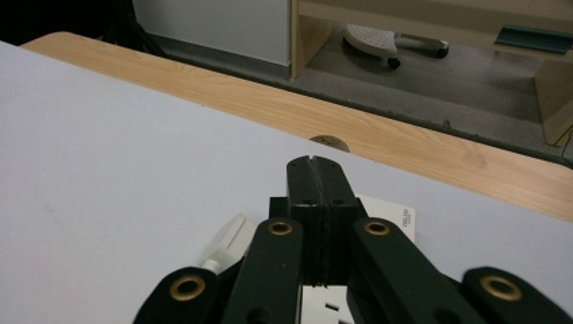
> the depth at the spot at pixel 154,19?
1.62 meters
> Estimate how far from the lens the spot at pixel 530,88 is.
1.48 meters
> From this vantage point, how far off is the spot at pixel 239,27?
1.43 meters
